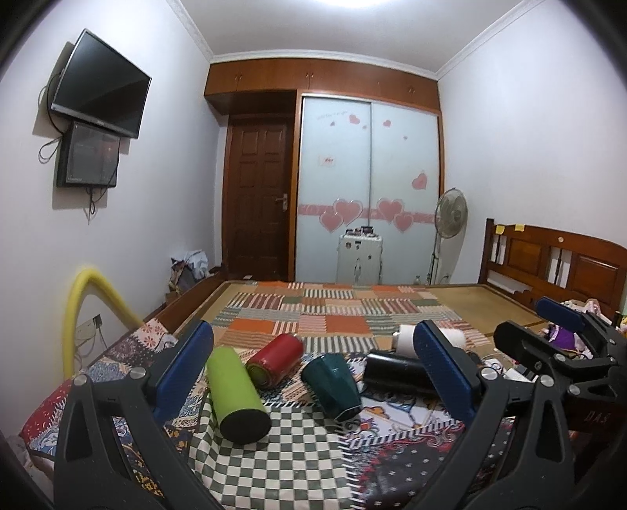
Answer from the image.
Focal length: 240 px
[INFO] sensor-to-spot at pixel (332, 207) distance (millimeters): 2284
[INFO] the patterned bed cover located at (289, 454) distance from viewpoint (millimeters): 212
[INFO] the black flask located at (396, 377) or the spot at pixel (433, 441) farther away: black flask located at (396, 377)
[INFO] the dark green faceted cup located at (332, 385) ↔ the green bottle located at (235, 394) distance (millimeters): 126
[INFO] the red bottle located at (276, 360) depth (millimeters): 351
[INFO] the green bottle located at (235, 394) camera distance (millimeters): 244
